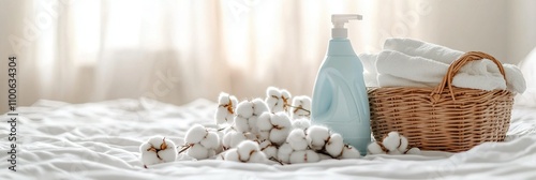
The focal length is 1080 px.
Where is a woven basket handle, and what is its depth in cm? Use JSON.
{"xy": [457, 68], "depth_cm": 206.1}
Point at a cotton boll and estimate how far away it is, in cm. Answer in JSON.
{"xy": [225, 108], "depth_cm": 216.5}
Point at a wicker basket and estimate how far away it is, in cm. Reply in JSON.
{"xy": [443, 113], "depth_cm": 207.5}
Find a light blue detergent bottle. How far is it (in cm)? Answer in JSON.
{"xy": [342, 89], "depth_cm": 210.6}
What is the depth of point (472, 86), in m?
2.05
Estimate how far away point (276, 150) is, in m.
2.01
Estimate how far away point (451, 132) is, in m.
2.08
